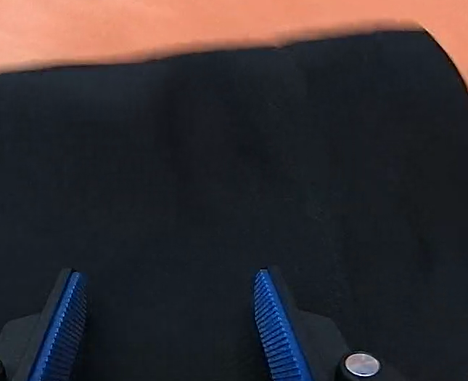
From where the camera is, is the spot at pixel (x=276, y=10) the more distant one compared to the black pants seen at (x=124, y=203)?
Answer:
Yes
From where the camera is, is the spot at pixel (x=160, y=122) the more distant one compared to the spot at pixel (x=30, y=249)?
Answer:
Yes
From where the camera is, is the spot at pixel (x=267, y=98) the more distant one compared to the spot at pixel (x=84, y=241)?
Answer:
Yes
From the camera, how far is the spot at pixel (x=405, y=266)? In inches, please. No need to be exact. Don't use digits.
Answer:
Seven inches
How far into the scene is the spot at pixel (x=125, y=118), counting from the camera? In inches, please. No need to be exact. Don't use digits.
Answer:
Seven inches
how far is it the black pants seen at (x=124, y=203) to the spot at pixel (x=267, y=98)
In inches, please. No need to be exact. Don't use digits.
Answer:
Three inches
